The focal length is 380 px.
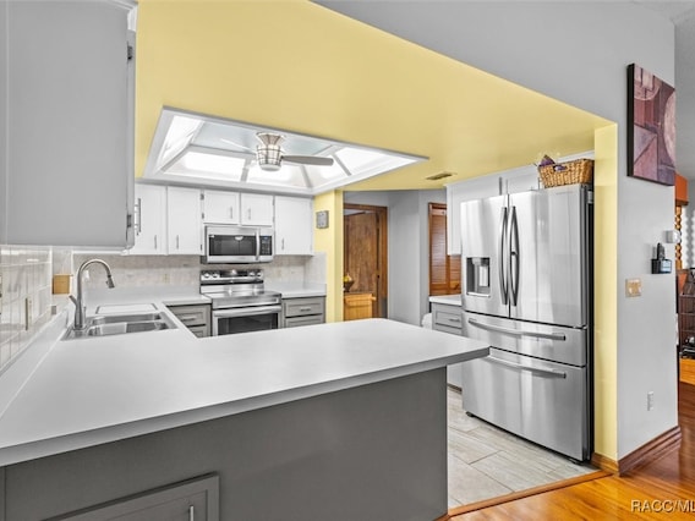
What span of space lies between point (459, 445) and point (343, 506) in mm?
1542

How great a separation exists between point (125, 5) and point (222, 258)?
320 centimetres

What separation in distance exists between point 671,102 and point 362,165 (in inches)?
91.5

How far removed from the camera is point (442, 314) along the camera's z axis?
3782 millimetres

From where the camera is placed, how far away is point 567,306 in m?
2.50

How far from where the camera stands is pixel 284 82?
174 centimetres

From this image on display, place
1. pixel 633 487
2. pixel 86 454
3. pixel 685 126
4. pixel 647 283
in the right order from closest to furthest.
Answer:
1. pixel 86 454
2. pixel 633 487
3. pixel 647 283
4. pixel 685 126

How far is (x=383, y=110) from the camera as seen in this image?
6.93 feet

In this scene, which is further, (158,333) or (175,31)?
(158,333)

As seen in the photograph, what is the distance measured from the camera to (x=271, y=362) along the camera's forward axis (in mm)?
1362

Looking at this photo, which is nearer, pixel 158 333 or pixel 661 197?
pixel 158 333

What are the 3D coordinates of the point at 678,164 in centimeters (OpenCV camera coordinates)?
(468, -136, 565)

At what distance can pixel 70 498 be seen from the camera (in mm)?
955

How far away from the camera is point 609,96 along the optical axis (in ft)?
7.76

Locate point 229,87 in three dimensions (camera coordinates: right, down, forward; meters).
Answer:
(-0.55, -0.81, 1.76)

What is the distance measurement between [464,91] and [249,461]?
1846 millimetres

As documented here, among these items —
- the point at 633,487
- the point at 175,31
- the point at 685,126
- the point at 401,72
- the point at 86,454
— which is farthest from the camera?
the point at 685,126

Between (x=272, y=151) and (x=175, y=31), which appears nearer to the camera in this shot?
(x=175, y=31)

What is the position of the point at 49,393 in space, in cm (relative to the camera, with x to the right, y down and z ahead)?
(-85, 38, 105)

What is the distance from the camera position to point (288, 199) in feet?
15.3

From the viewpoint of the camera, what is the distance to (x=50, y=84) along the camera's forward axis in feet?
3.34

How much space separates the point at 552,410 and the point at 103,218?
9.08 ft

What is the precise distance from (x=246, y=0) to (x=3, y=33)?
67 cm
